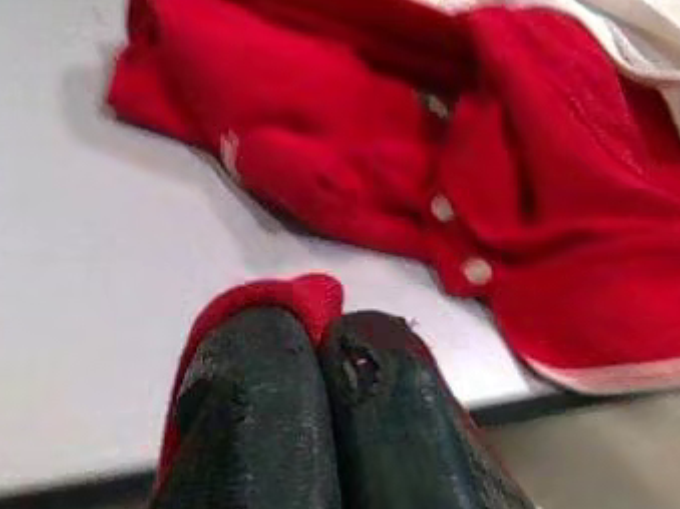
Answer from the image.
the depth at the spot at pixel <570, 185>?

37.2 cm, roughly.

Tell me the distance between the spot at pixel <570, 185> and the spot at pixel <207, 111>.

That's roughly 17.9 cm.

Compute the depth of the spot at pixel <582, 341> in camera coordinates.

33.8 cm from the camera.

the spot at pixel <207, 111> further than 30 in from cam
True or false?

false

